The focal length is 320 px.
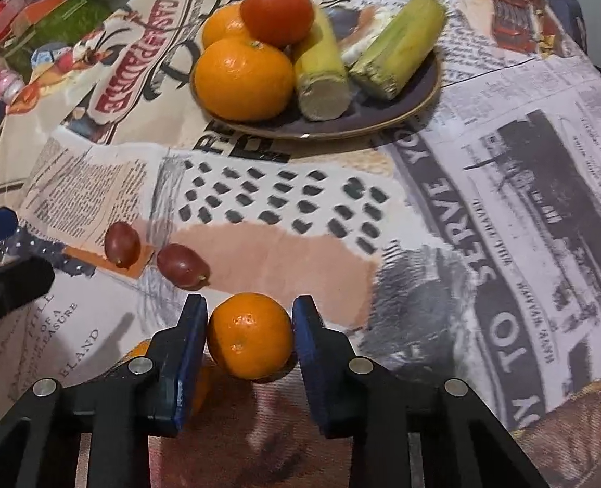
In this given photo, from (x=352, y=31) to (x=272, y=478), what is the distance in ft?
1.003

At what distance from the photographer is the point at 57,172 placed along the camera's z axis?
0.210 metres

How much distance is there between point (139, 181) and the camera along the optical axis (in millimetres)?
196

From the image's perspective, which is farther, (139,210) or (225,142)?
(225,142)

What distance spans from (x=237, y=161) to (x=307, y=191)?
5.5 centimetres

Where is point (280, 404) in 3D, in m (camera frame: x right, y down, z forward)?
(-0.006, 0.067, 0.122)

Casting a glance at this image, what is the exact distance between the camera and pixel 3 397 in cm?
12.2

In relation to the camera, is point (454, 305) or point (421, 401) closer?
point (421, 401)

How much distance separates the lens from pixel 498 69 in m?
0.204

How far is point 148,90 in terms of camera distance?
249 millimetres

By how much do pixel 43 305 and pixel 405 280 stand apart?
206mm

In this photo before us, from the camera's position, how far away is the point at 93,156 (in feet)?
0.752

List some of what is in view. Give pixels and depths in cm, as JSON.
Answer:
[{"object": "small mandarin", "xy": [250, 334], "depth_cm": 10.7}, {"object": "smooth red tomato", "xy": [277, 11], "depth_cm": 15.5}, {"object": "tablecloth", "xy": [516, 206], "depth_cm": 15.6}]

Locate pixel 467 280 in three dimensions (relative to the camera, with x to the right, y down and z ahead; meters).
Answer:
(0.082, 0.018, 0.142)

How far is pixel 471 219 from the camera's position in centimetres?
15.7

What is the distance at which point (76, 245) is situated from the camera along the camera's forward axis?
180 millimetres

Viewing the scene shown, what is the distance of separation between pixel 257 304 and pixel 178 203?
0.335 ft

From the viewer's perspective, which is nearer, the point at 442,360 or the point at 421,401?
the point at 421,401
